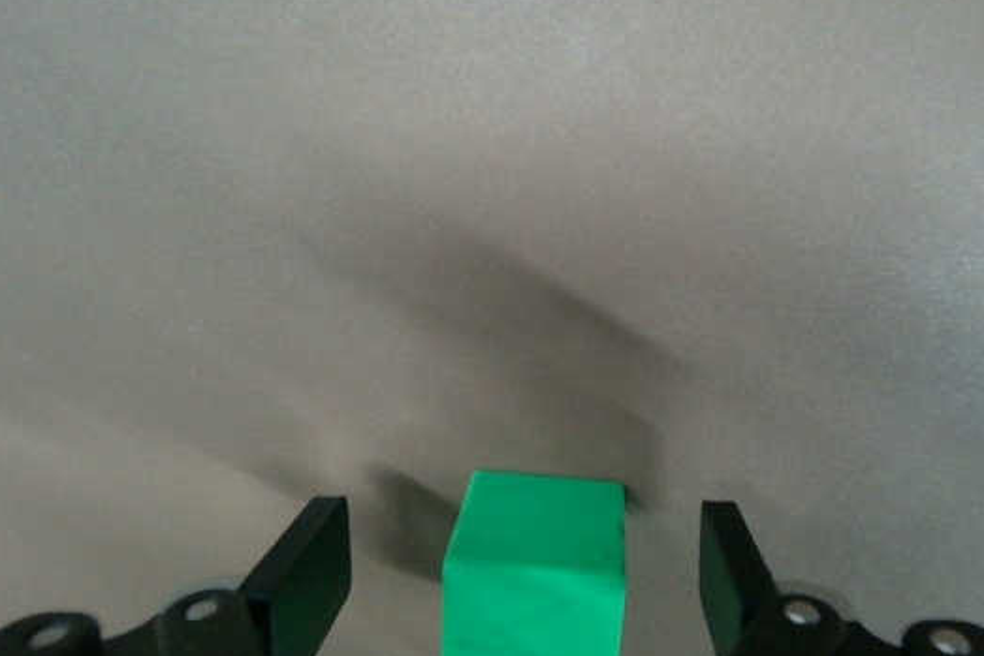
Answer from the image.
I need to move sideways to line up with the green cube, and the move is 4mm right.
